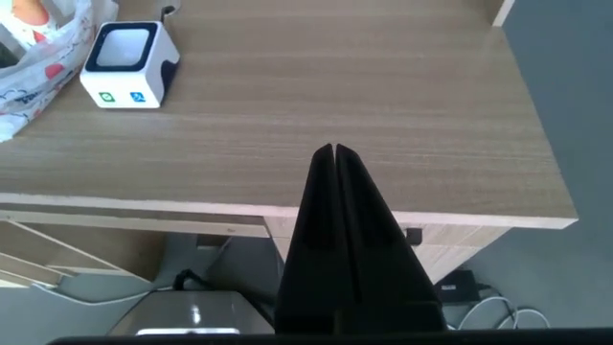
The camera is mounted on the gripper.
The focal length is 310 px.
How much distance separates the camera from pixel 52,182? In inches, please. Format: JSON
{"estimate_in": 15.4}

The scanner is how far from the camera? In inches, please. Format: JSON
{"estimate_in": 16.4}

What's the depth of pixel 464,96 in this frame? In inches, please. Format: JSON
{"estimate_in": 17.7}

